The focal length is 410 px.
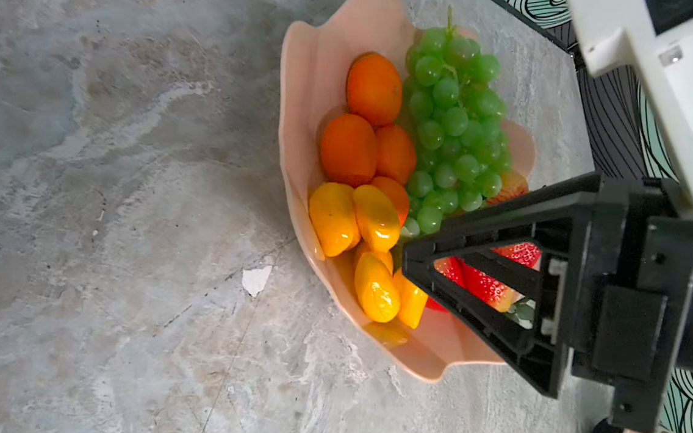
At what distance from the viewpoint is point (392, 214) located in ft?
0.810

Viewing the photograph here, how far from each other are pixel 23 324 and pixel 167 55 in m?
0.149

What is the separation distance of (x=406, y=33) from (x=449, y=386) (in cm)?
25.6

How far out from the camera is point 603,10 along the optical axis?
0.129 metres

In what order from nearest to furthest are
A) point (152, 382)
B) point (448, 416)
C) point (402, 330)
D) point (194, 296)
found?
point (152, 382), point (194, 296), point (402, 330), point (448, 416)

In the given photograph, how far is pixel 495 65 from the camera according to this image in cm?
30.4

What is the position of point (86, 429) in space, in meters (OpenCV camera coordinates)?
(-0.113, 0.088, 0.187)

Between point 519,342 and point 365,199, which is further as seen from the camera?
point 365,199

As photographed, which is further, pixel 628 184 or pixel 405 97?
pixel 405 97

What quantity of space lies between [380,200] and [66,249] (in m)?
0.154

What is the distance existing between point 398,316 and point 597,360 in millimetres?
150

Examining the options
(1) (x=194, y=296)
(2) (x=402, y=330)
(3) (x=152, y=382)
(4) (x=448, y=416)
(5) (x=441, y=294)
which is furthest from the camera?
(4) (x=448, y=416)

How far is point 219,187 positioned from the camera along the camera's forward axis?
25.3cm

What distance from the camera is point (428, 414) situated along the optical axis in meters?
0.295

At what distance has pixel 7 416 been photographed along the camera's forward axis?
17.6cm

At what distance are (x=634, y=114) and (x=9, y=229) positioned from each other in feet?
2.452

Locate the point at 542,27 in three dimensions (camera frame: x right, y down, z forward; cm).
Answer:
(30.8, -27.3, 64.3)

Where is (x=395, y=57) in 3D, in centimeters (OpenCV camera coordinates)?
(3.8, -10.7, 31.3)

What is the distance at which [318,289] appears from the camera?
0.272 metres

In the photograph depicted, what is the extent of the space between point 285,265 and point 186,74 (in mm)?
117

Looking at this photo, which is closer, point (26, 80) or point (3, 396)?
point (3, 396)

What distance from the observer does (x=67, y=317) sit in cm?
19.6

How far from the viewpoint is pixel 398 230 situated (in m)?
0.246
